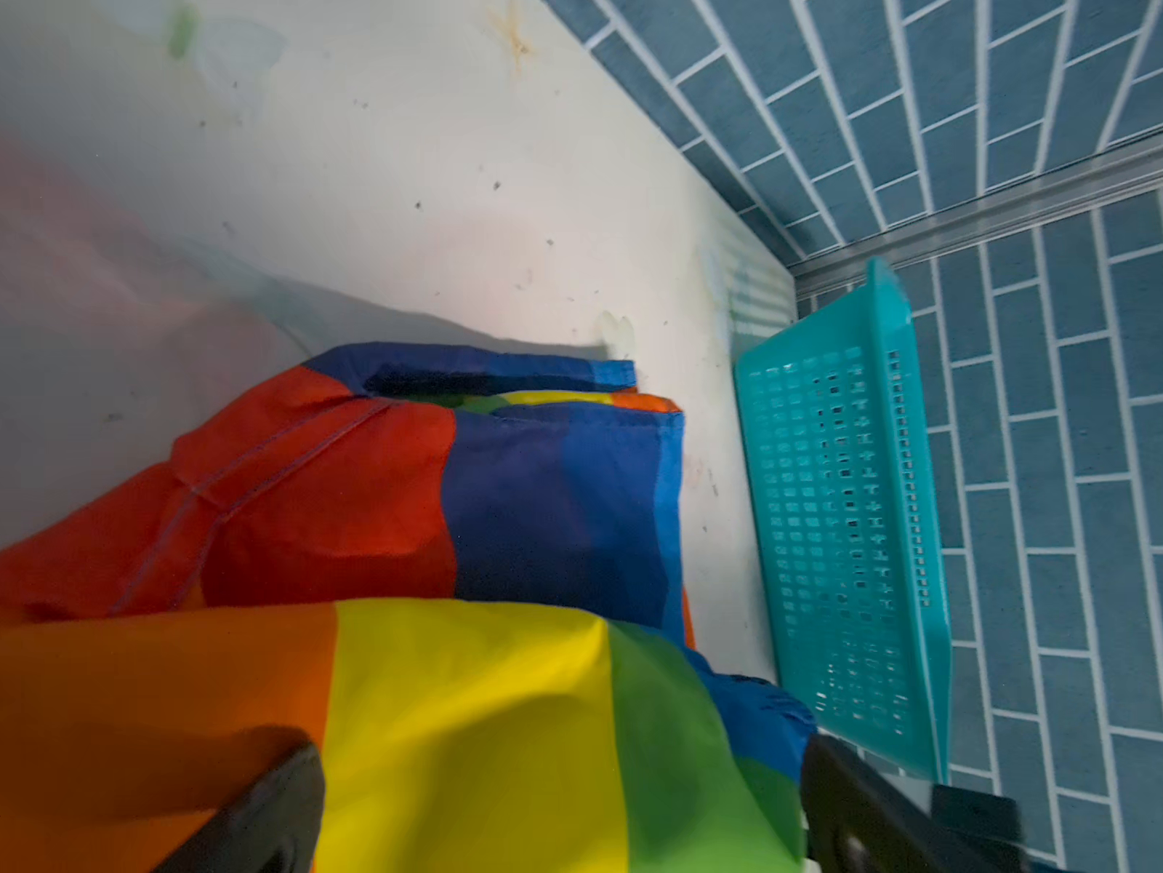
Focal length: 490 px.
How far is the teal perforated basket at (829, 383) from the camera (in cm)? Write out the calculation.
Actual span ≈ 29.7 cm
Edge pixels: (819, 310), (872, 751)
Span in the image = √((872 - 819)² + (751 - 310)²) = 444 px
Depth = focal length × actual span / span in the image = 490 × 29.7 / 444 = 32.8 cm
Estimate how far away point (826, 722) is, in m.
0.381
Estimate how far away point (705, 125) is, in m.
0.366
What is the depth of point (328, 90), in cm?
15.3
